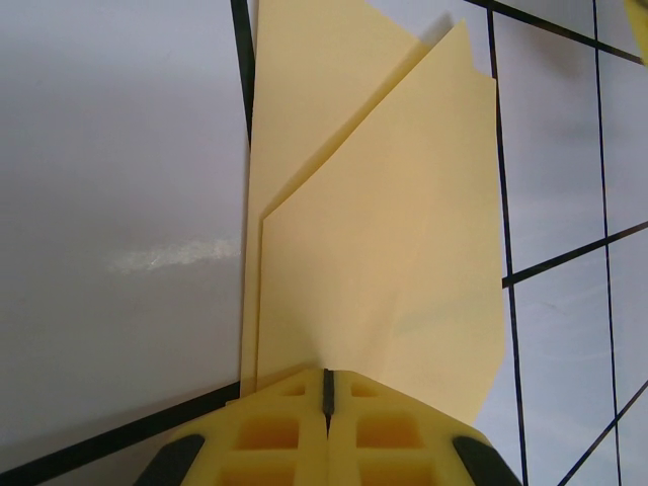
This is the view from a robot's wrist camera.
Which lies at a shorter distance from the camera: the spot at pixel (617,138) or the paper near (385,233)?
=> the paper near (385,233)
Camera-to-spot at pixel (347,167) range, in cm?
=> 10.2 cm
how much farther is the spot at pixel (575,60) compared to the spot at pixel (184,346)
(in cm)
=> 10.8 cm
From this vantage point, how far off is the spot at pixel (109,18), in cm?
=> 6.9 cm
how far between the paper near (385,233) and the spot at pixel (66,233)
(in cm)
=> 7.5 cm
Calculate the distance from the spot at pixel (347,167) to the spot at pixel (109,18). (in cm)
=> 5.8 cm
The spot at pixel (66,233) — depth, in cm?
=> 6.6 cm
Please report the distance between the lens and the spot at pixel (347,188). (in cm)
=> 10.2 cm
